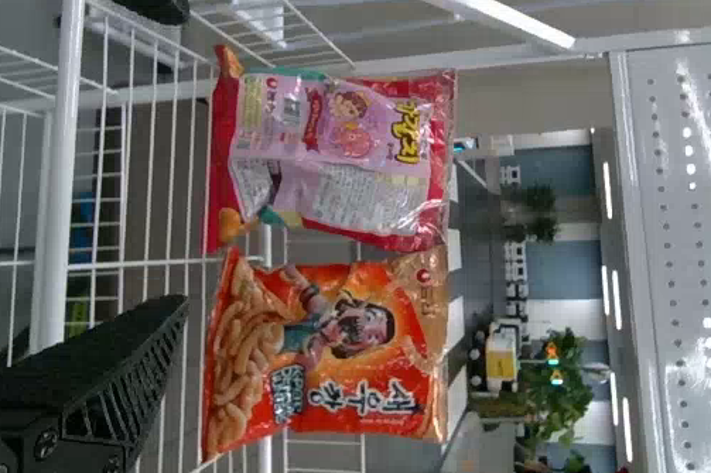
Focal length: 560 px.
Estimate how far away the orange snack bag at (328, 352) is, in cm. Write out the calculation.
Physical size ~ 19.8 cm
Edges: (204, 353), (443, 352)
Apparent size = sqrt((443 - 204)**2 + (353 - 352)**2) = 239 px
Distance = focal length * physical size / apparent size = 560 * 19.8 / 239 = 46.4 cm
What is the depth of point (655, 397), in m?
0.455
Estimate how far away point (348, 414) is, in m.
0.461
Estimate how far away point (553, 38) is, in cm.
48.3
